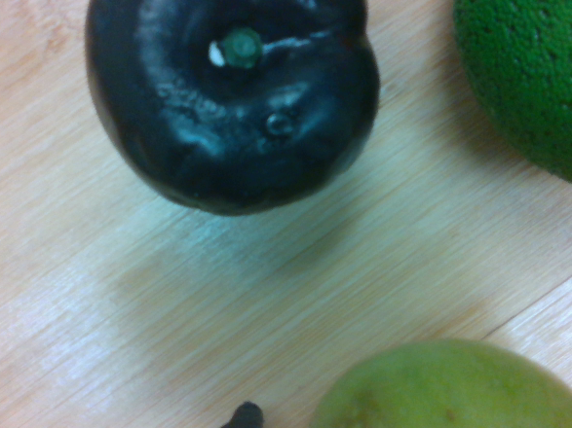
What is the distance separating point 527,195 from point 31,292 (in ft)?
0.45

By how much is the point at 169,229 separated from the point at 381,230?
2.28 inches

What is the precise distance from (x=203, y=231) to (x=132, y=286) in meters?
0.02

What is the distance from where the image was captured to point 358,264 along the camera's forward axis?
163 mm

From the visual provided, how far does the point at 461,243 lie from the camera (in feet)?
0.54

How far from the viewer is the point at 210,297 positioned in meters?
0.16

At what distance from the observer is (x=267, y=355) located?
16.2cm

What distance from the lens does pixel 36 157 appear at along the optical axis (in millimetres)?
154

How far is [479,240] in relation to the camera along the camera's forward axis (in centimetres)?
16.5

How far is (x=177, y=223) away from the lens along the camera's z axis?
159 millimetres

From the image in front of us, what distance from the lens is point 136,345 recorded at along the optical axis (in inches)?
6.26

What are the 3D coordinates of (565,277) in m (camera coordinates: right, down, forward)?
(0.078, 0.018, 0.168)

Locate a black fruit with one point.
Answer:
(231, 89)

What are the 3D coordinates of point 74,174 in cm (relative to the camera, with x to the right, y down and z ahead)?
(-5.5, -1.0, 15.5)

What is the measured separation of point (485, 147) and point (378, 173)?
0.03m
